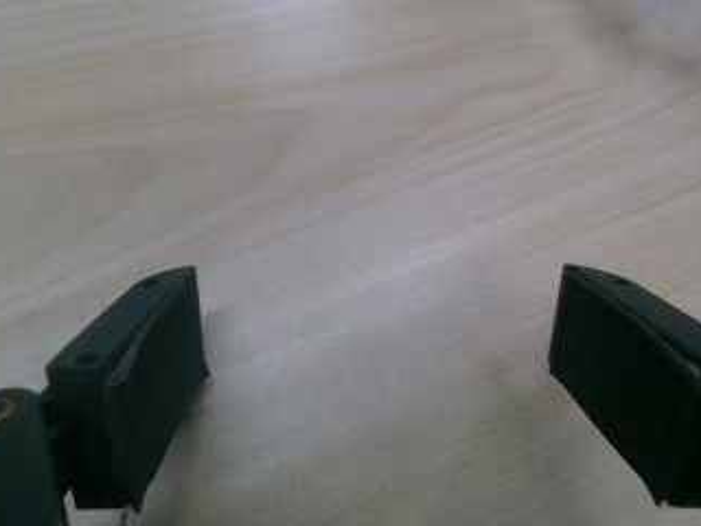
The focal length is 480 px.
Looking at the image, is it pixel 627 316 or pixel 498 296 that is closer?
pixel 627 316

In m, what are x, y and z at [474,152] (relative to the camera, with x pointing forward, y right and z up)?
(0.139, 0.036, 0.032)

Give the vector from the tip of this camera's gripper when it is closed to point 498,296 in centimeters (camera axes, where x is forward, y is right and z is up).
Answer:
(0.8, 3.2, -0.2)

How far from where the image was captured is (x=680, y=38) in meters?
0.17

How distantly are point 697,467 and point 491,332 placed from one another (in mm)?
52

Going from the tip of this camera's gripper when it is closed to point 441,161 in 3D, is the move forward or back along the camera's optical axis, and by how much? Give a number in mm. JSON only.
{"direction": "forward", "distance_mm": 24}

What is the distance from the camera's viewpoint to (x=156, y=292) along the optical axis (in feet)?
0.26

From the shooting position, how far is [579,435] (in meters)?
0.11

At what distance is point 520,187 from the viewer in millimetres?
137

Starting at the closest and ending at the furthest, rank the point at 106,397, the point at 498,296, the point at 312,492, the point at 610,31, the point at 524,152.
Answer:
the point at 106,397
the point at 312,492
the point at 498,296
the point at 524,152
the point at 610,31

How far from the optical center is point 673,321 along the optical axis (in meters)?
0.07

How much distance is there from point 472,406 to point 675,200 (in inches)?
3.63

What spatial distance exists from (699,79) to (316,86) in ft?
0.44

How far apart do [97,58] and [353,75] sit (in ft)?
0.25

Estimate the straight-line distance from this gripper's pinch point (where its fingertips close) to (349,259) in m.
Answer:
0.01

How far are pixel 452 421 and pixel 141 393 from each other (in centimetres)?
6.8

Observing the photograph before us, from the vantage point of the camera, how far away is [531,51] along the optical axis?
0.16m

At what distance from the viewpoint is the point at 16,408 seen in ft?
0.19

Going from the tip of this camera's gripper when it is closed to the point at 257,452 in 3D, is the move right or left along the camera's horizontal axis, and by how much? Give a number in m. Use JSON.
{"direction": "left", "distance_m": 0.025}

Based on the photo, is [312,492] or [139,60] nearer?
[312,492]

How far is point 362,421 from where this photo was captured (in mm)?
104

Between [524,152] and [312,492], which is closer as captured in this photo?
[312,492]

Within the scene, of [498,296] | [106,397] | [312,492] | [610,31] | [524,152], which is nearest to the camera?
[106,397]

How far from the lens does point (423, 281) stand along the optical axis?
12.0cm

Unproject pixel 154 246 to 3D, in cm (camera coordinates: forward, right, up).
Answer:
(11.3, -4.8, 0.4)

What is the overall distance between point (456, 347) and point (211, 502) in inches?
2.50

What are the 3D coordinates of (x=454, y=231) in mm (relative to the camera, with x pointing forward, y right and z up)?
(127, 27, 8)
